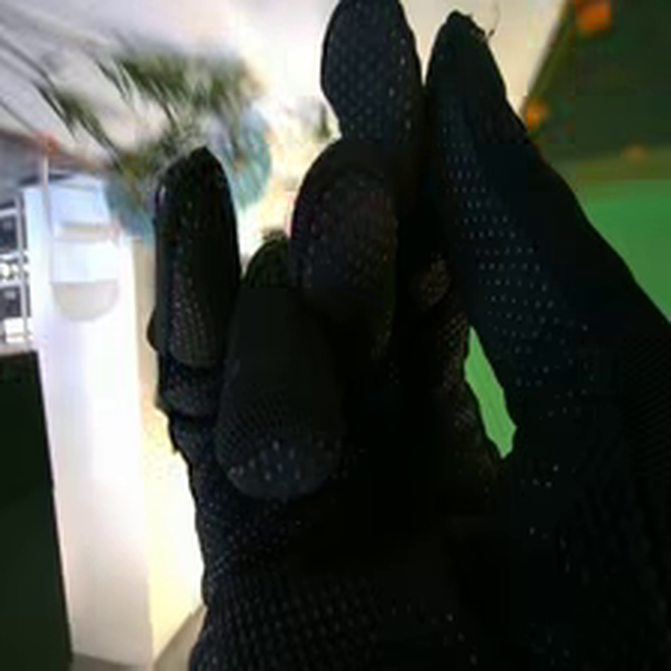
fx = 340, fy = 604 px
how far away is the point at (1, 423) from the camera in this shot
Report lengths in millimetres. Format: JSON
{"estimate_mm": 571}
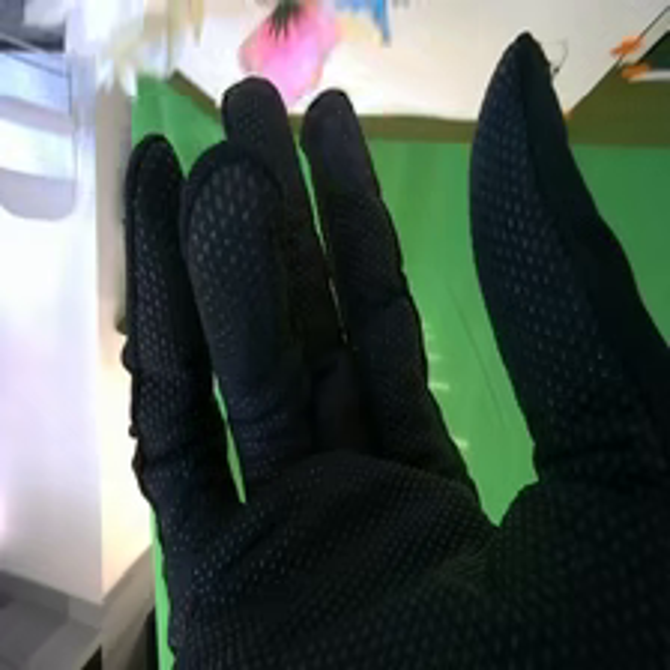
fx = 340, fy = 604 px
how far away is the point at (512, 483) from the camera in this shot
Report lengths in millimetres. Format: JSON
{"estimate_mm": 656}
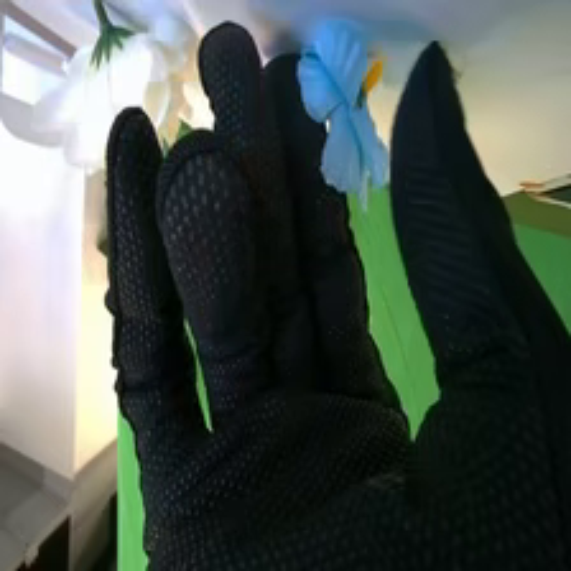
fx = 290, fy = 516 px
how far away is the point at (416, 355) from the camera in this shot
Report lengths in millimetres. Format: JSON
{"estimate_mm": 633}
